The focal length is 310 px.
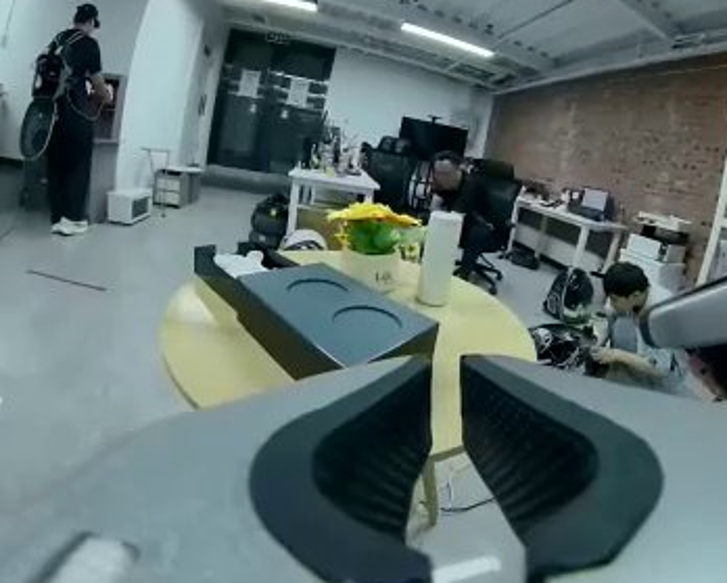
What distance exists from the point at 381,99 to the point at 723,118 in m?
4.433

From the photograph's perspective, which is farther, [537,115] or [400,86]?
[400,86]

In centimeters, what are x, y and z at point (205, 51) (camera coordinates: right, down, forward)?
(-240.4, -311.4, 349.7)

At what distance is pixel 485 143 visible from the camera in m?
4.563

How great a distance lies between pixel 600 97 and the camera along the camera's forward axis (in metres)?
2.415

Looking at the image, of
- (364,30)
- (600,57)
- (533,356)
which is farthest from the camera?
(364,30)

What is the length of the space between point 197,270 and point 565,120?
13.816 feet

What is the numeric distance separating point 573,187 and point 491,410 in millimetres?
3923

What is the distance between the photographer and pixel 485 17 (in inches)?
99.09

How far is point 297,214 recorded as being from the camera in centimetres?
218.5

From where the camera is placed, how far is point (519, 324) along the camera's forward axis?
544 millimetres

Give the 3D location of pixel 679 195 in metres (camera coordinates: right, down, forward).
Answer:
(2.674, -0.661, 1.763)

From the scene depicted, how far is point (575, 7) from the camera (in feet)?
5.619

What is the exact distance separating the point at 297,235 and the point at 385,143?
1.566 metres

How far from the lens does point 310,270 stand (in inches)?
19.76

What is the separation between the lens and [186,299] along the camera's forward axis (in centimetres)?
49.3

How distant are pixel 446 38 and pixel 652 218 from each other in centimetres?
312.5

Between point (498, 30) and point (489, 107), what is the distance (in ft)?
5.555

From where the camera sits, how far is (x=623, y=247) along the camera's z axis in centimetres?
234.4

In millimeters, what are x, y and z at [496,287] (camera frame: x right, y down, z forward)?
(1137, -2, 2607)

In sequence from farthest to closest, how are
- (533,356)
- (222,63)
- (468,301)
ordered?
1. (222,63)
2. (468,301)
3. (533,356)

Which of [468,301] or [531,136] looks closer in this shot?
[468,301]
